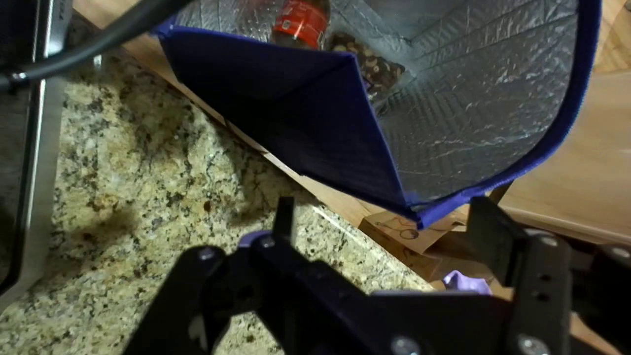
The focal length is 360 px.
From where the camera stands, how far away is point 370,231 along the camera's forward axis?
4.484ft

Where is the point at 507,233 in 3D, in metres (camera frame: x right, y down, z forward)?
(0.069, 0.020, 0.131)

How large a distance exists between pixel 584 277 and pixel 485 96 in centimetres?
30.8

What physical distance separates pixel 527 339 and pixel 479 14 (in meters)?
0.460

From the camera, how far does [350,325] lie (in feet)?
0.248

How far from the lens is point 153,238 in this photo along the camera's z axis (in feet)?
1.194

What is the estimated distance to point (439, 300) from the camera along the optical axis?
0.095 meters

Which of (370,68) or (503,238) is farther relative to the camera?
(370,68)

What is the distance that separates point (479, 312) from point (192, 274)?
0.250 ft

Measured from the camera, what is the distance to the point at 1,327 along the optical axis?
0.329 m

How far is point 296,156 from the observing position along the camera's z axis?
492 millimetres

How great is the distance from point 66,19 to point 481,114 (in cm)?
36.3

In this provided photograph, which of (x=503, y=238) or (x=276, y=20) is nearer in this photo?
(x=503, y=238)

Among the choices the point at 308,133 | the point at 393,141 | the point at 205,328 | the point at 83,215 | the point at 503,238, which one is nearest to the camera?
the point at 205,328

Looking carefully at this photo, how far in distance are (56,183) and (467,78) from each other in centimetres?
44.8

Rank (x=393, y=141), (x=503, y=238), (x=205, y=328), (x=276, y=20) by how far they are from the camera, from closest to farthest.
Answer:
(x=205, y=328) → (x=503, y=238) → (x=393, y=141) → (x=276, y=20)

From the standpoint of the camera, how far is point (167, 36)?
0.236 metres

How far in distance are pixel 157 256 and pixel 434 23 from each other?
492 millimetres

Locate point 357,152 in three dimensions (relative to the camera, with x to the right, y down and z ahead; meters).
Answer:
(0.034, -0.022, 0.310)

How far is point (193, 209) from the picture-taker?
37.3cm

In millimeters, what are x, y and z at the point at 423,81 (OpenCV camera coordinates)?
(155, -143, 532)

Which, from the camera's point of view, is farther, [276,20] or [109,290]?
[276,20]

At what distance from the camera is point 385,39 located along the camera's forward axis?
60.1cm
